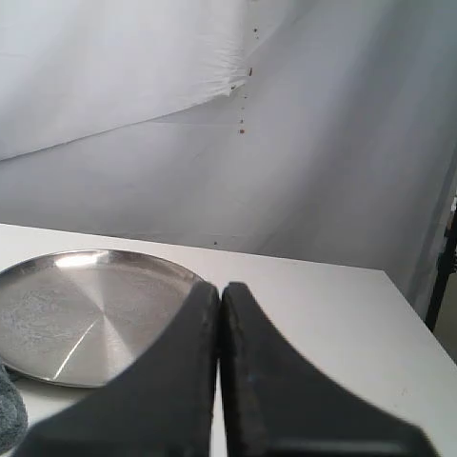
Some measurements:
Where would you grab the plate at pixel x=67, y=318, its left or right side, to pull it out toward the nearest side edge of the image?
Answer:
left
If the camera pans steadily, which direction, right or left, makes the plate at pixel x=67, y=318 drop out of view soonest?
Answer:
right
